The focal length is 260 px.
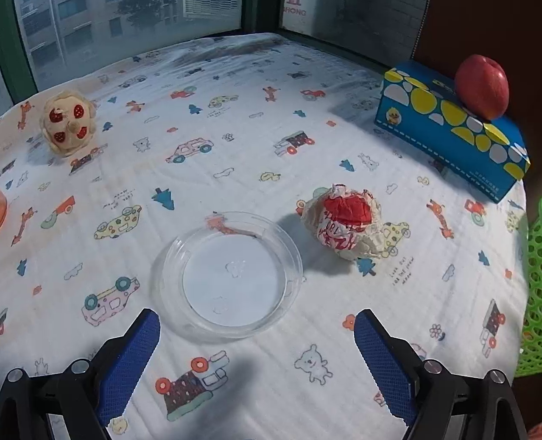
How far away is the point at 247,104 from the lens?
335 mm

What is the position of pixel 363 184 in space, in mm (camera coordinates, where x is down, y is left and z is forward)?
(-37, -95, 255)

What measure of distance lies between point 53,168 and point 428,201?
0.45m

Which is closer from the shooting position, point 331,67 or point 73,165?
point 73,165

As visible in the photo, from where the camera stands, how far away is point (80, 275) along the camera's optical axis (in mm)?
169

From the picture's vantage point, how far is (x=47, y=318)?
0.14 metres

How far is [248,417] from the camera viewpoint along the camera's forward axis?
0.12m

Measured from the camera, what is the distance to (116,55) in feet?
1.32

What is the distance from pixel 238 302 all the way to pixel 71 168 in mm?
260

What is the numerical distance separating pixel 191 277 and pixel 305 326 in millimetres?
88

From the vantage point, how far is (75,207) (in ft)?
0.69

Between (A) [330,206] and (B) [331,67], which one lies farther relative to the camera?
(B) [331,67]

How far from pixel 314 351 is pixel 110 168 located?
0.27 meters

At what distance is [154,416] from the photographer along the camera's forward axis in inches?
4.60

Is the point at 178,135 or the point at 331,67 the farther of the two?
the point at 331,67

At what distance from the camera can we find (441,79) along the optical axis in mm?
304

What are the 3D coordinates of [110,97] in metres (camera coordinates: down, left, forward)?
(-0.222, 0.275, 0.357)
